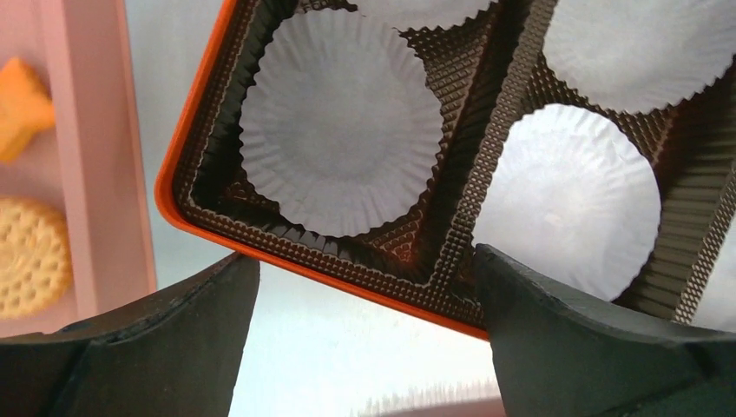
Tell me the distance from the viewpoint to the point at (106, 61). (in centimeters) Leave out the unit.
15.6

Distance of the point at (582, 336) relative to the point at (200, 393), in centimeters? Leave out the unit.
9.3

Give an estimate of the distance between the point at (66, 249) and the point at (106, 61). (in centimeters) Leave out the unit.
8.0

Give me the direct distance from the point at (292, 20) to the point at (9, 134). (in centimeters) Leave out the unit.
11.7

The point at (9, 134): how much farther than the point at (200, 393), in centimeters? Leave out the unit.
4.6

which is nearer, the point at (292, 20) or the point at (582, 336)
point at (582, 336)

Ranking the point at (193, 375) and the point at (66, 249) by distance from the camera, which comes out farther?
point at (66, 249)

